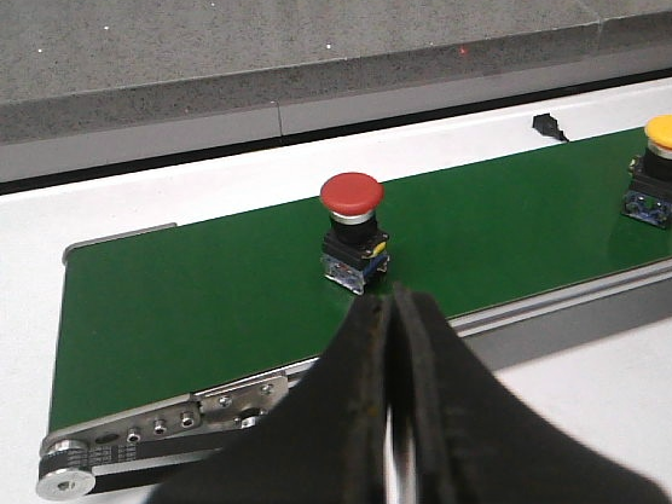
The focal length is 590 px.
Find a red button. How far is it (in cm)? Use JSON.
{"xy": [351, 193], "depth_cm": 36.1}
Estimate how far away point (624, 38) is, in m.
0.691
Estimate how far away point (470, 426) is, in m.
0.071
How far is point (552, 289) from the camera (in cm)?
39.8
